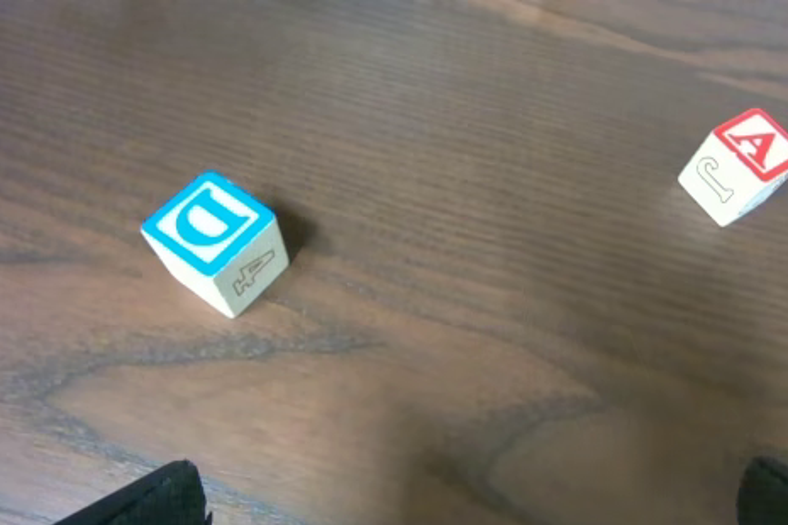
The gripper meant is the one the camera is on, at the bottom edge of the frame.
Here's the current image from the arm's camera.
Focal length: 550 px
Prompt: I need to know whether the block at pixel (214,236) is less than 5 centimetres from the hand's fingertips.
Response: No

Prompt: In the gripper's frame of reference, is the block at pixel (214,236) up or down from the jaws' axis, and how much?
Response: 2.1 centimetres up

